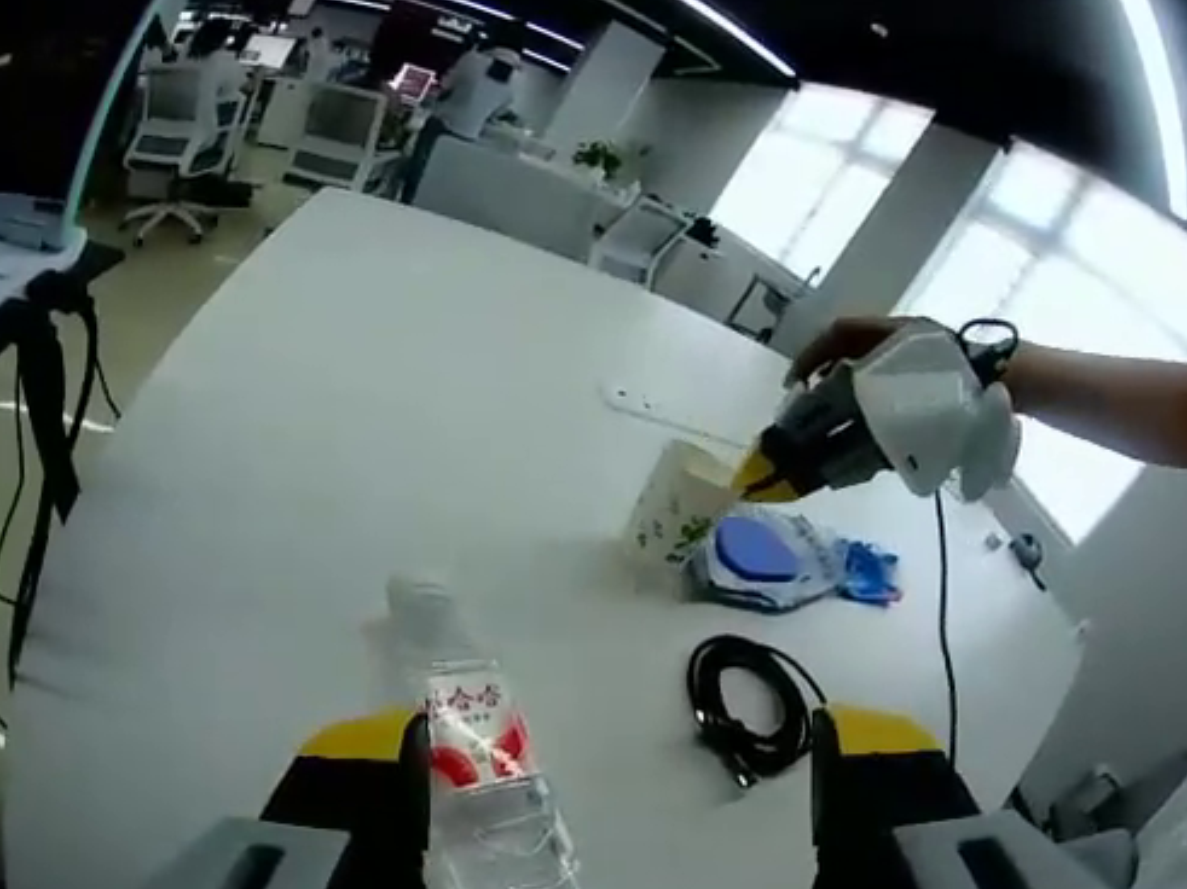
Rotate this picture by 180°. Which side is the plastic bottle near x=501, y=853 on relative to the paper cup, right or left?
right
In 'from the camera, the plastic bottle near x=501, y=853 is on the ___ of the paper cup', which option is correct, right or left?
left
